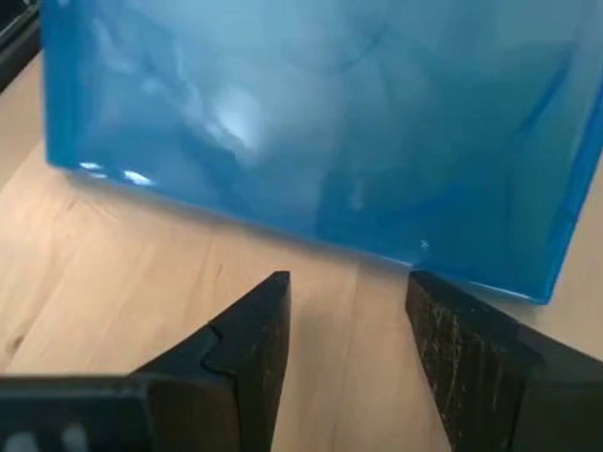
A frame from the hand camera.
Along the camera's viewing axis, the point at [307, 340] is 107 mm out.
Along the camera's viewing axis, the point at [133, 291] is 122 mm out.
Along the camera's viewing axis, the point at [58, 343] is 118 mm out.
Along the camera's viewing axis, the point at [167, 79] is 129 mm out.
